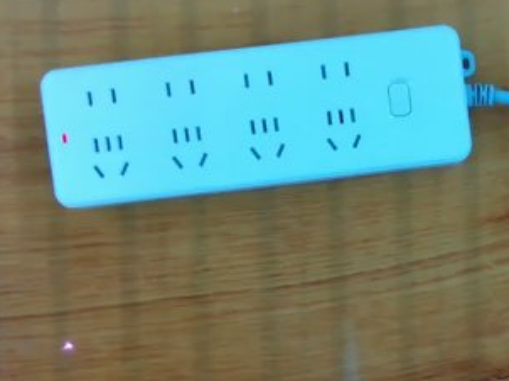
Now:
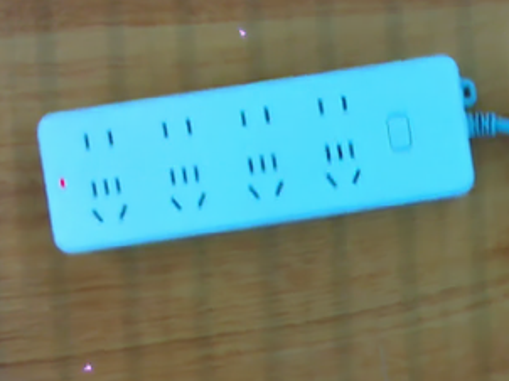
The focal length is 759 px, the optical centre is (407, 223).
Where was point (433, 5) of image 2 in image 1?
out of view
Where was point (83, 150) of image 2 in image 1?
[86, 107]
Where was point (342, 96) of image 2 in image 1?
[345, 62]
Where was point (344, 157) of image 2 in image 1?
[345, 122]
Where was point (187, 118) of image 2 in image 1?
[191, 79]
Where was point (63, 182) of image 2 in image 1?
[65, 138]
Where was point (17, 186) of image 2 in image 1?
[17, 142]
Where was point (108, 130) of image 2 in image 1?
[111, 88]
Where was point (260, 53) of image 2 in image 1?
[263, 18]
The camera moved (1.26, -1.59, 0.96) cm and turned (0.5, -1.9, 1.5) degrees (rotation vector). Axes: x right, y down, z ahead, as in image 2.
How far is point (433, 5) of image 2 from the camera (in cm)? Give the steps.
Match in image 1: out of view, so can't triangulate
Estimated depth ≈ 43.3 cm
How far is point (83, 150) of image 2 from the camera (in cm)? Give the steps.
Match in image 1: (86, 107)
Lens distortion: small
Without the rotation = (86, 107) rotated by (-0.5, 1.9, -1.5) degrees = (113, 123)
Disparity in x = 113 - 83 = 30 px
Pixels from centre = 113 - 407 = -294 px
Depth = (focal length · move right - pixels from centre · move ahead) / disparity = (759 · 1.26 - (-294) · 0.96) / 30 = (956.34 - (-282.24)) / 30 = 1238.58 / 30 = 41.3 cm
